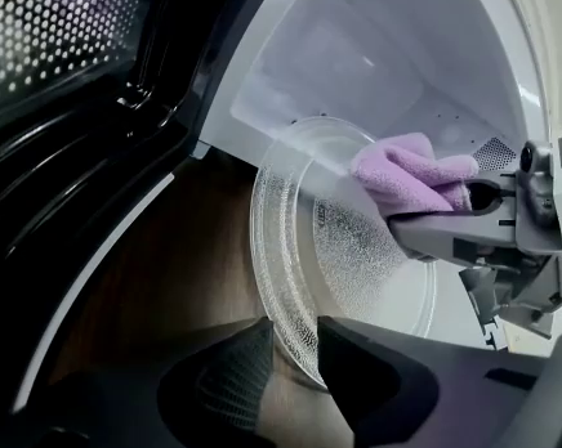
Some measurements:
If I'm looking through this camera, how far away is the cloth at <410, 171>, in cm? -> The estimated depth of the cloth at <410, 171> from the camera is 12.4 cm.
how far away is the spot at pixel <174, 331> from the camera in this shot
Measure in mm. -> The distance from the camera to the spot at pixel <174, 331> is 82 mm.
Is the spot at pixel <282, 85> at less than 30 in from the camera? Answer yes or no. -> Yes.
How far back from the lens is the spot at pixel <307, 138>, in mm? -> Along the camera's viewing axis, the spot at pixel <307, 138> is 151 mm out.
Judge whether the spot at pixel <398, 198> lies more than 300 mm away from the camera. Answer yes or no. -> No.
